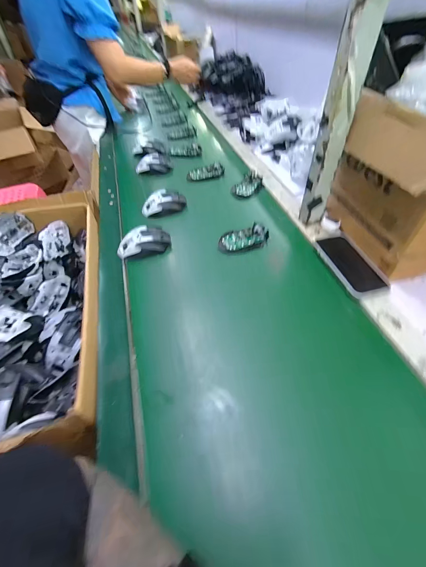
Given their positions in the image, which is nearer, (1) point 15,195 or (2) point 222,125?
(2) point 222,125

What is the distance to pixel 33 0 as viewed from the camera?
2.887 ft

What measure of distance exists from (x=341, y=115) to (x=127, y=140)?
850 mm

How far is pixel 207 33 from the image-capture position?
64.52 inches

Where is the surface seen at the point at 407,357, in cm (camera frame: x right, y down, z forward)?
(29.8, 11.3, 40.8)

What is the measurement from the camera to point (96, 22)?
801mm

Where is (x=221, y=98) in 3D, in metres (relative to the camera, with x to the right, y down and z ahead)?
(0.042, -0.878, 1.260)

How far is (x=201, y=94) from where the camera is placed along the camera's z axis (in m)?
1.328

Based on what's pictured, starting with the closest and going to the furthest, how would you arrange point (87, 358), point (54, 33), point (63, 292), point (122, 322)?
point (87, 358) < point (122, 322) < point (63, 292) < point (54, 33)

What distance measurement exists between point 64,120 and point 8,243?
624 mm

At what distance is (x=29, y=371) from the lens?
16.11 inches

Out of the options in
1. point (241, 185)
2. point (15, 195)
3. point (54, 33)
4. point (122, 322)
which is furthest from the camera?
point (15, 195)

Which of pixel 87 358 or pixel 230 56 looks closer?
pixel 87 358

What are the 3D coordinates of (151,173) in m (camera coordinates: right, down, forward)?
(-0.194, -0.347, 0.837)

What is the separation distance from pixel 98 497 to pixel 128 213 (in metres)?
0.605

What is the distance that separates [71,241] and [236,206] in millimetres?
412

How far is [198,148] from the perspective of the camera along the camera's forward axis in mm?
905

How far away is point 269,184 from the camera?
29.81 inches

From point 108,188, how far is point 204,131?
49.1 cm

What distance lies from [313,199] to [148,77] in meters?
0.785

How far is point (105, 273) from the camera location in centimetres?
53.8

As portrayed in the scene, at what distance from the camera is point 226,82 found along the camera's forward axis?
1.256 m

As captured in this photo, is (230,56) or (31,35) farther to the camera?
(230,56)
